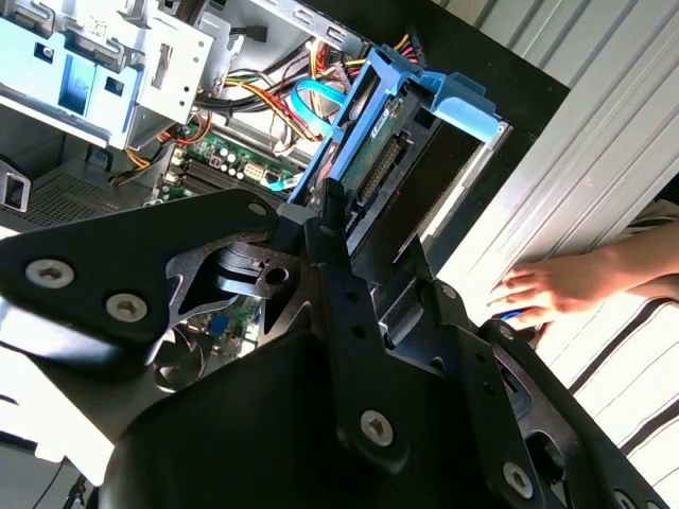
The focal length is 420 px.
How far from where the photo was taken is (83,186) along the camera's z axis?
418 millimetres

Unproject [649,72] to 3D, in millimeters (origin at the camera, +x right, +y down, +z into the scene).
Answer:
(320, -185, 427)

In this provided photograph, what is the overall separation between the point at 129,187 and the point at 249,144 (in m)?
0.139

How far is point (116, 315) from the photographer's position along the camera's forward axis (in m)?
0.067

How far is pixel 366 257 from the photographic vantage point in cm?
14.2

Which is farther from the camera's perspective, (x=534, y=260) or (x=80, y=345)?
(x=534, y=260)

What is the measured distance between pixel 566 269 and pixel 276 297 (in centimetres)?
49.7

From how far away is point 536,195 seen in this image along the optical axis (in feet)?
1.617

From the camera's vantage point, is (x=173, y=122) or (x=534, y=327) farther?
(x=534, y=327)

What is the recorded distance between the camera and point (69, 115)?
0.279 meters

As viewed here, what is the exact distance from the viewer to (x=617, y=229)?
0.513 metres

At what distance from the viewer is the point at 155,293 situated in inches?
2.89

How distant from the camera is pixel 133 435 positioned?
5.6cm

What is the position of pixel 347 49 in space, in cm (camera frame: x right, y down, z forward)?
(0.6, -12.5, 25.7)

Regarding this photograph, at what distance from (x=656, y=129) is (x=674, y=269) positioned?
0.553 ft

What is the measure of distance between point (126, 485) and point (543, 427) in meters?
0.089

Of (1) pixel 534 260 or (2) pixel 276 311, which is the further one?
(1) pixel 534 260

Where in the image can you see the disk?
[373, 148]
